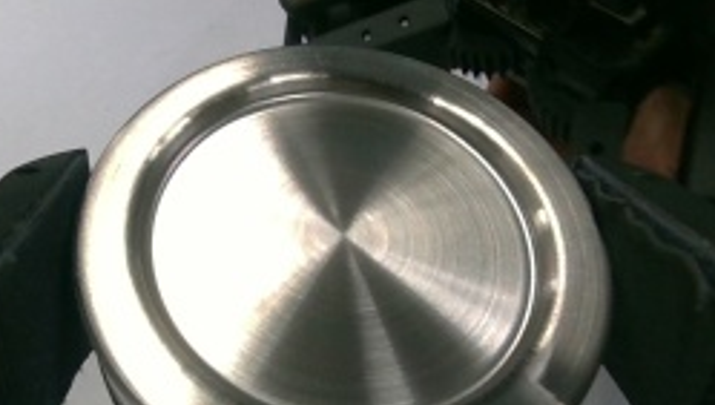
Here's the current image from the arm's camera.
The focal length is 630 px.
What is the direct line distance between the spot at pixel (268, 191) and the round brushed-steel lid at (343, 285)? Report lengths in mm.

18 mm

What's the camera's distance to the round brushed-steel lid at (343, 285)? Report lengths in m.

0.084 m

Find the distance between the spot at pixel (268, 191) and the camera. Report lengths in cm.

9.1 cm

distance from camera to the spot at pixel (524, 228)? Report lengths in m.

0.093 m

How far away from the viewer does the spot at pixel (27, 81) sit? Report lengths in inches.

13.0 in

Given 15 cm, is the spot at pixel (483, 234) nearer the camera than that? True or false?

true

